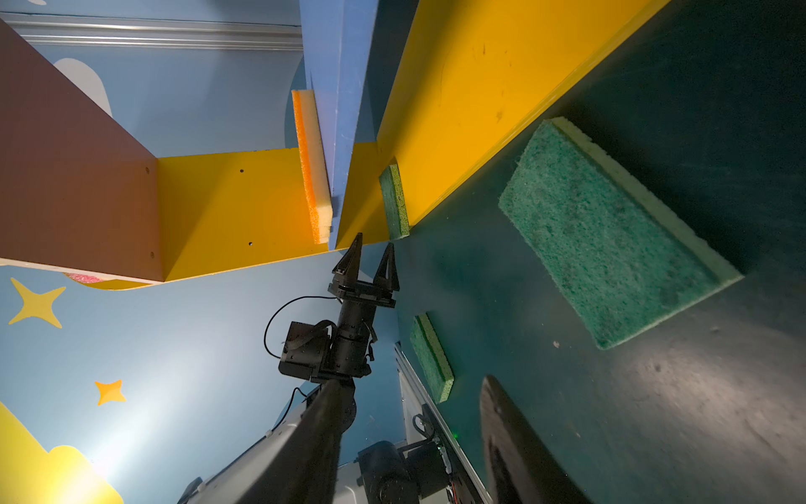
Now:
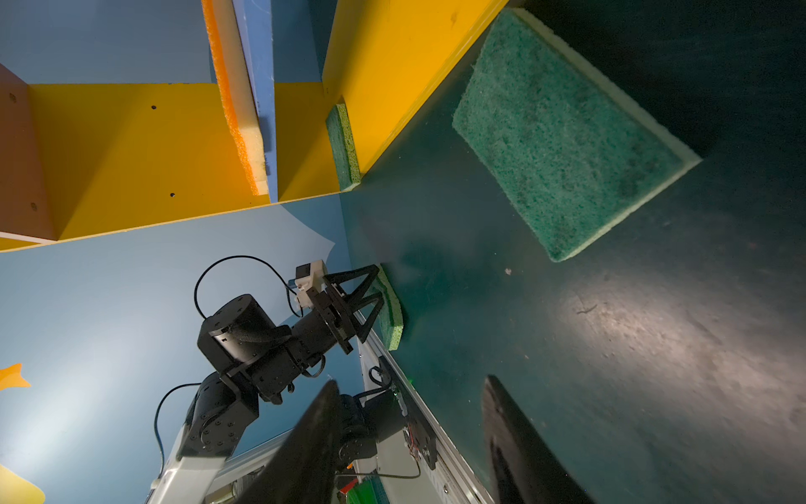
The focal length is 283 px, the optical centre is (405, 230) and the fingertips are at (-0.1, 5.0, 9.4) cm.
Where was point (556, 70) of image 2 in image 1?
[594, 180]
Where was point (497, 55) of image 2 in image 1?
[539, 157]
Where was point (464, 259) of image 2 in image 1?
[511, 325]
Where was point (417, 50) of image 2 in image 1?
[465, 134]
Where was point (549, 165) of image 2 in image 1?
[591, 259]
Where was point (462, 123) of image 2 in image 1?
[507, 206]
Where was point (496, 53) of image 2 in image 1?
[538, 155]
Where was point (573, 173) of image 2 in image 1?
[615, 271]
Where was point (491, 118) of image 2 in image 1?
[535, 207]
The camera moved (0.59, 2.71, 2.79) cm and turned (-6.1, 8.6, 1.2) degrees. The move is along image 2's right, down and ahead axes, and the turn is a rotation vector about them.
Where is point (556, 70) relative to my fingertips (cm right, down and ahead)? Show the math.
In image 1: (594, 180)
Lens distortion: small
Corrected for the turn = (594, 180) rotated by (6.1, -8.6, -1.2) degrees = (540, 150)
Disparity in y = 150 − 70 = 80 px
Pixels from centre = 150 − 230 = -80 px
Depth = (focal length × move down − pixels from centre × move ahead) ÷ disparity = (283 × 2.71 − (-80) × 2.79) ÷ 80 = (766.93 − (-223.2)) ÷ 80 = 990.13 ÷ 80 = 12.4 cm
Right of the camera ≈ 6.6 cm
Down from the camera ≈ -6.5 cm
Offset = (right, down, depth) − fingertips = (6.6, -6.5, 12.4) − (-0.1, 5.0, 9.4) = (6.7, -11.5, 3.0) cm
Would the fingertips close on that exact spot? no
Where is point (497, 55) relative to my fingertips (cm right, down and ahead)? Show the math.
In image 1: (539, 157)
Lens distortion: small, but non-square pixels can throw off triangulation
Estimated depth ≈ 15.9 cm
Right of the camera ≈ 5.1 cm
Down from the camera ≈ -9.2 cm
Offset = (right, down, depth) − fingertips = (5.1, -9.2, 15.9) − (-0.1, 5.0, 9.4) = (5.2, -14.2, 6.5) cm
Would the fingertips close on that exact spot? no
